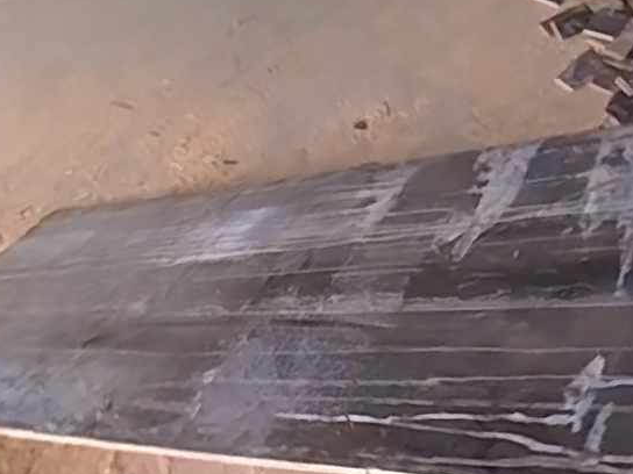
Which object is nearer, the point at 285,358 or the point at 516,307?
the point at 516,307

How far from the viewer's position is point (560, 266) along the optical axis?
74.1 cm

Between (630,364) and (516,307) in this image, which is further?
(516,307)

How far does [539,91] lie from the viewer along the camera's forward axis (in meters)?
1.97

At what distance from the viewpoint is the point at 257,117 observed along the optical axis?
1.91 meters

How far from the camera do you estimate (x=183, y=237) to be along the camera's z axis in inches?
50.03

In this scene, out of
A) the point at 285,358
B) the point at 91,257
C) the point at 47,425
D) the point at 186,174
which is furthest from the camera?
the point at 186,174

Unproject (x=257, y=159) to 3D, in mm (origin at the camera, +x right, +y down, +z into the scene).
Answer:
(-151, -200, 1814)

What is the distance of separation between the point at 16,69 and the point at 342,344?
175.4cm

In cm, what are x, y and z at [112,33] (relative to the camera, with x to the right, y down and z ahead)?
(-64.2, -64.2, 222.2)

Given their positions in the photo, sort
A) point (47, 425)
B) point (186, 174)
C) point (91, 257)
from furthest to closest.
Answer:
point (186, 174), point (91, 257), point (47, 425)

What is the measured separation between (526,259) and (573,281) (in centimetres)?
8.3

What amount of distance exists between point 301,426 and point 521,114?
1522 millimetres

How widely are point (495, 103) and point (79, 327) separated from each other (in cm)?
138.3

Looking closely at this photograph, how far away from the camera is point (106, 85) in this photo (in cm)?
202.1

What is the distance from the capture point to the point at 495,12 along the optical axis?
209.5 cm

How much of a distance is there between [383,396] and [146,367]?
39.4 cm

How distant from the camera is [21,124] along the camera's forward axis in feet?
6.48

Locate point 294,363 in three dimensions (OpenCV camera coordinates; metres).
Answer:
(-0.024, 0.148, 0.788)

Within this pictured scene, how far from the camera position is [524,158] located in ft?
3.32

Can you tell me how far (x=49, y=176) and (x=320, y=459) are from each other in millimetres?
1471

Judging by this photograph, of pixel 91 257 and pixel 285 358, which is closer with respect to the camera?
pixel 285 358

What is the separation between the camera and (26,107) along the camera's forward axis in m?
2.03
